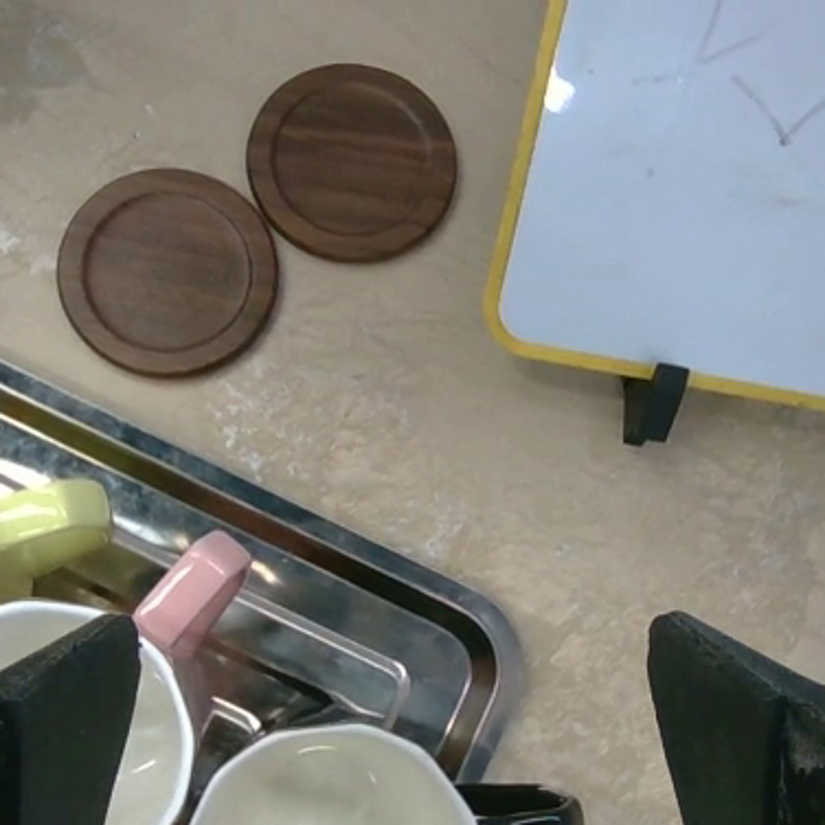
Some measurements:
Trimming one side off the image so that the pinkish-white cup is cut out, which side goes, the right or left?
Left.
For someone facing the lens head-on, which arm, left or right, would have to reach across their body to touch the pinkish-white cup?
Left.
If someone accidentally deleted half the image and the part of the small whiteboard at (x=810, y=202) vanished, which half went, left or right?
Right.
